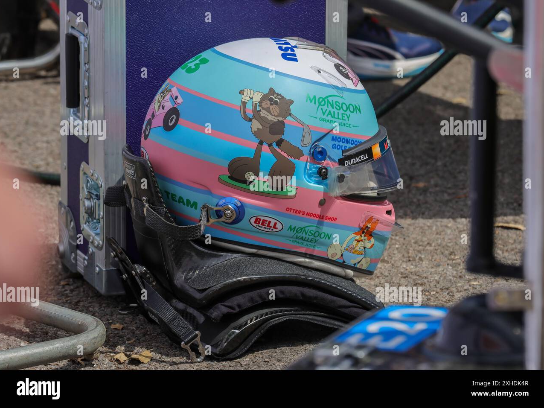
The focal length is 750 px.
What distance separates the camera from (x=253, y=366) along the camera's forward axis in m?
2.41

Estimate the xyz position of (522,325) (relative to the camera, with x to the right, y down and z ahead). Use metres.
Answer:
(0.35, 0.17, 1.06)

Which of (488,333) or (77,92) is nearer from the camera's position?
(488,333)

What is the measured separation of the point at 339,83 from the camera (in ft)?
8.31

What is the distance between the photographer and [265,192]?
7.97 feet

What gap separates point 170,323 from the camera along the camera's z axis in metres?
2.41

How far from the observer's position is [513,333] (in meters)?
1.05

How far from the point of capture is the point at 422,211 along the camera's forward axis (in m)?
4.08

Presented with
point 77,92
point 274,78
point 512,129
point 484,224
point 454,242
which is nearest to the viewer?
point 484,224

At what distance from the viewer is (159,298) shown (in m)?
2.47

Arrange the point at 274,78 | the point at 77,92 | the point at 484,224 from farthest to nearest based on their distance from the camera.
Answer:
the point at 77,92, the point at 274,78, the point at 484,224

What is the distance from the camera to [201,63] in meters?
2.54

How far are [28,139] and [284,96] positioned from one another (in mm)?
3204

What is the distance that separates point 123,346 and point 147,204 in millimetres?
519

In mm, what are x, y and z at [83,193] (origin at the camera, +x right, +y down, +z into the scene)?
(-730, -42, 2924)

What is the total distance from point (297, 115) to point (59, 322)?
106cm

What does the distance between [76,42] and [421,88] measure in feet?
13.8

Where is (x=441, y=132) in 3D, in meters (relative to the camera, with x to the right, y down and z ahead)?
(1.19, -0.50, 5.27)

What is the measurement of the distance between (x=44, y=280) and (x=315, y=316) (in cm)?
129

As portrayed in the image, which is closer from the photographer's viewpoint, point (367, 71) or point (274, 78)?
point (274, 78)

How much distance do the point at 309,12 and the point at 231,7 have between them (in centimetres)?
31

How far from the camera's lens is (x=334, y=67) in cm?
258
